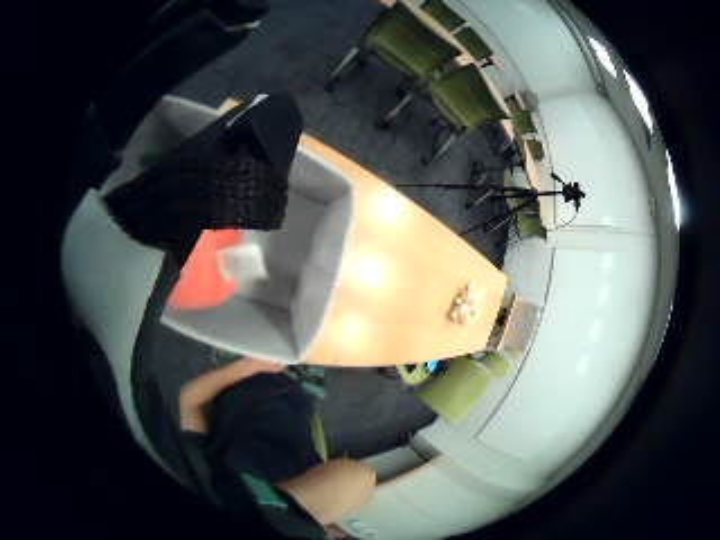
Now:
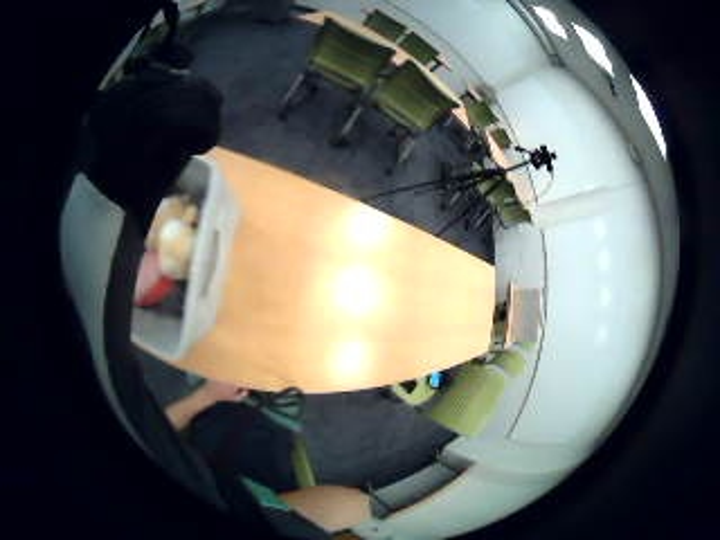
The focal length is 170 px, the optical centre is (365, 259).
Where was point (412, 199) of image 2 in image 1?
[442, 192]
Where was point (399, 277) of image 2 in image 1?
[434, 285]
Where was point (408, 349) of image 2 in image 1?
[426, 343]
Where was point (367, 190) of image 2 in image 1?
[402, 177]
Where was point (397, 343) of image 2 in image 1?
[420, 337]
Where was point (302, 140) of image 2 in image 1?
[344, 116]
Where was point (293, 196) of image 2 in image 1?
[366, 205]
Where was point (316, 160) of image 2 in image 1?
[356, 140]
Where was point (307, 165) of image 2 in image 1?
[346, 143]
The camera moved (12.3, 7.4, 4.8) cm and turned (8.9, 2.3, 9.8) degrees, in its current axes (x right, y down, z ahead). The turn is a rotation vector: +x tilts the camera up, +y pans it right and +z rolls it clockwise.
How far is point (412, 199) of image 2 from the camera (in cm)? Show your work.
In image 1: (442, 192)
Lens distortion: too large to triangulate
Estimated depth ~ 148.8 cm
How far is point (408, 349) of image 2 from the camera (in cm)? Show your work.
In image 1: (426, 343)
Lens distortion: too large to triangulate
Estimated depth ~ 44.0 cm
